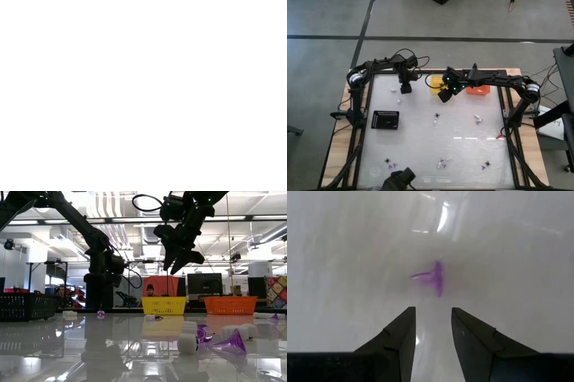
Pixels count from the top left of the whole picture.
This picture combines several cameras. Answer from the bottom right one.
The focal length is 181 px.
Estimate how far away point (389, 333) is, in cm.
7.1
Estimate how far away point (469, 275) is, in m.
0.12
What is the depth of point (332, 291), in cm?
11.2
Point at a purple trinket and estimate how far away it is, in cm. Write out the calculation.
Position in the image: (433, 278)
Edges: (427, 284), (441, 264)
Size in pixels = sqrt((441 - 427)^2 + (284 - 264)^2) = 24 px
Physical size ≈ 1.7 cm
Depth = focal length * physical size / size in pixels = 181 * 1.7 / 24 = 12.8 cm
